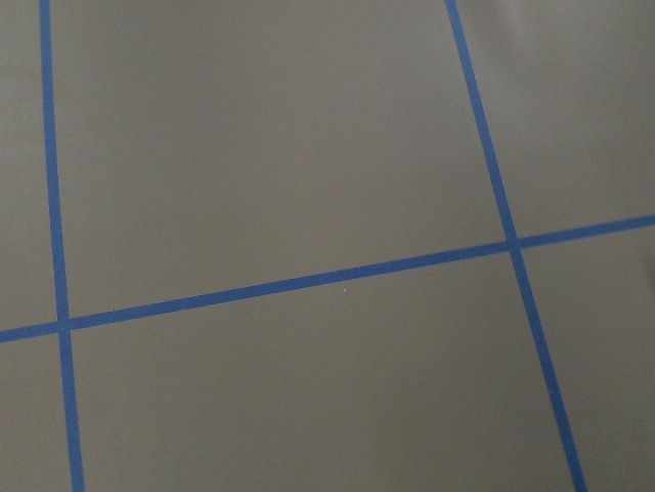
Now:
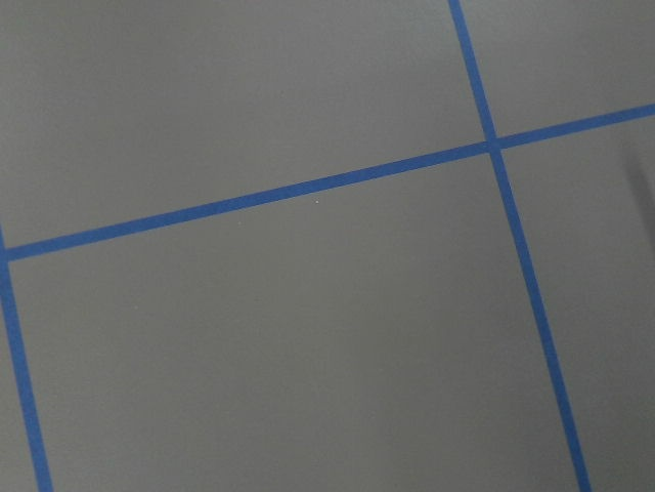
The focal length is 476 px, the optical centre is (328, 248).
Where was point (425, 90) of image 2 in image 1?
[449, 192]
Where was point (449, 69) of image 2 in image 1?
[473, 173]
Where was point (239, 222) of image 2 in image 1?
[273, 306]
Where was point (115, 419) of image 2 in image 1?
[147, 483]
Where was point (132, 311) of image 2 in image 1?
[172, 381]
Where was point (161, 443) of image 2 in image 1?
out of view
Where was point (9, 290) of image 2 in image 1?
[69, 356]
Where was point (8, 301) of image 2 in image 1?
[67, 366]
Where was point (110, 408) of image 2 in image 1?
[144, 471]
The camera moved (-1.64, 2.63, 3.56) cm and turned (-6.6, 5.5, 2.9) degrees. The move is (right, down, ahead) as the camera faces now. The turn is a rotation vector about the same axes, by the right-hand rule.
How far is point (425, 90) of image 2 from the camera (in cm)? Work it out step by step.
In image 1: (449, 192)
Lens distortion: small
Without the rotation = (449, 192) rotated by (6.6, -5.5, -2.9) degrees = (399, 132)
Shift in y = 132 - 90 = 42 px
Pixels from centre = 132 - 248 = -116 px
Depth = (focal length * move down - pixels from centre * move ahead) / shift = (476 * 2.63 - (-116) * 3.56) / 42 = (1251.88 - (-412.96)) / 42 = 1664.84 / 42 = 39.6 cm
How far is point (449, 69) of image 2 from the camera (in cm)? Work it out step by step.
In image 1: (473, 173)
Lens distortion: small
Without the rotation = (473, 173) rotated by (6.6, -5.5, -2.9) degrees = (422, 112)
Shift in y = 112 - 69 = 43 px
Pixels from centre = 112 - 248 = -136 px
Depth = (focal length * move down - pixels from centre * move ahead) / shift = (476 * 2.63 - (-136) * 3.56) / 43 = (1251.88 - (-484.16)) / 43 = 1736.04 / 43 = 40.4 cm
